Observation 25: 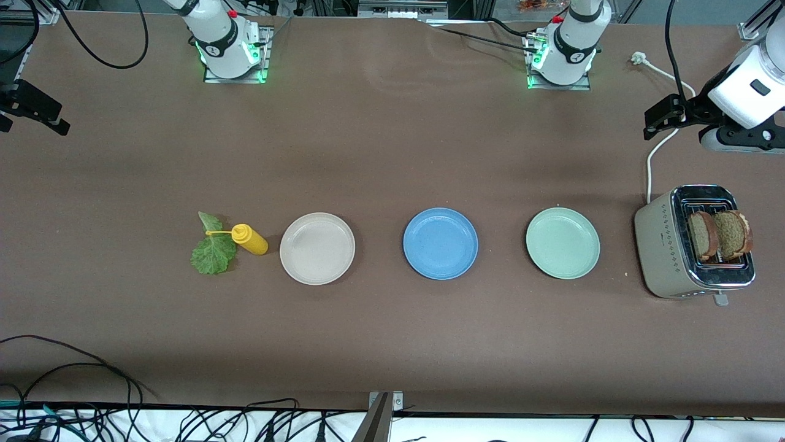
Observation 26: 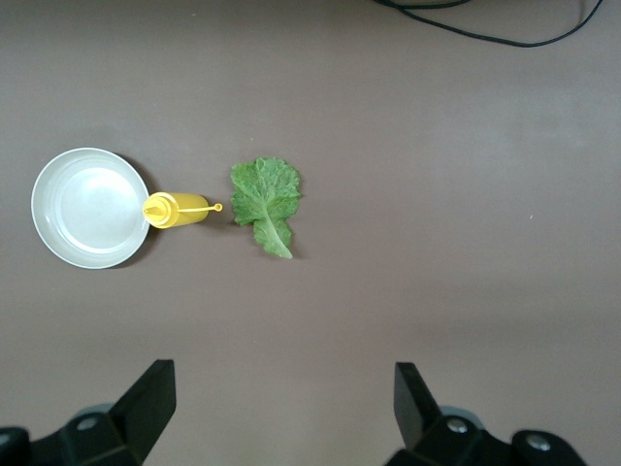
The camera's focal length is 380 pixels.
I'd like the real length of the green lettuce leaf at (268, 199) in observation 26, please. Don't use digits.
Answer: Fifteen centimetres.
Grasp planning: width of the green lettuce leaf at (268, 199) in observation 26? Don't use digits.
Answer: Eleven centimetres.
